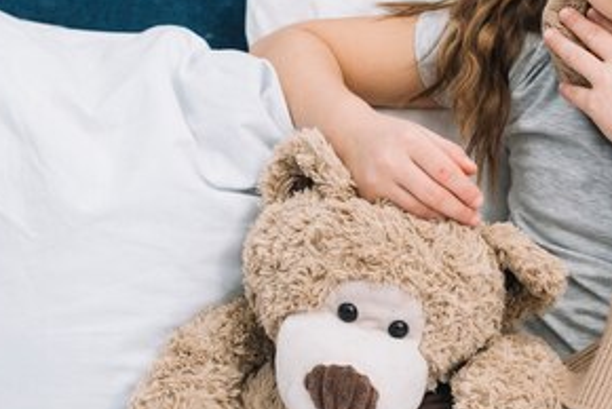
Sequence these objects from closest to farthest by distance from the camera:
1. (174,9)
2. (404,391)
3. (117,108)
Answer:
(404,391) → (117,108) → (174,9)

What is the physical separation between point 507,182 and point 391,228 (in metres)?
0.28

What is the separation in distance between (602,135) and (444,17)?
0.64 feet

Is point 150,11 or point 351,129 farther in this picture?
point 150,11

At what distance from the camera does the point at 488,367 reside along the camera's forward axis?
3.18 feet

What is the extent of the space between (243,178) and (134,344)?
156 mm

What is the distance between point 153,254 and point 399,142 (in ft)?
0.71

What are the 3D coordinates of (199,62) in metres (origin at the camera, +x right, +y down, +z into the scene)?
(-0.09, -0.12, 1.14)

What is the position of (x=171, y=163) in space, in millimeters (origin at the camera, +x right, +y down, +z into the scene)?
(-105, -33, 1070)

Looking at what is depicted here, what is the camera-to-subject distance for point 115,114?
43.0 inches

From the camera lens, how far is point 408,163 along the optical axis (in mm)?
976

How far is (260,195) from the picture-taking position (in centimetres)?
106

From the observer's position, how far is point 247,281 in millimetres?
991

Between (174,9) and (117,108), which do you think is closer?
(117,108)

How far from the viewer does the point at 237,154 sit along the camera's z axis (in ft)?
3.56

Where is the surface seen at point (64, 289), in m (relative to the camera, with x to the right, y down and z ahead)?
(-0.18, 0.06, 1.05)

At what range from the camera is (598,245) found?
3.54ft

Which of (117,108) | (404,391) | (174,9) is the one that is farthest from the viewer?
(174,9)

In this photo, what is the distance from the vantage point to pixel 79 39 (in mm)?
1177

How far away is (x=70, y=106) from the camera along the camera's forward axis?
3.56 feet

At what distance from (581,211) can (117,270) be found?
37 cm

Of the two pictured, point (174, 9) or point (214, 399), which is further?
point (174, 9)

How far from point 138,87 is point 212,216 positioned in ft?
0.42
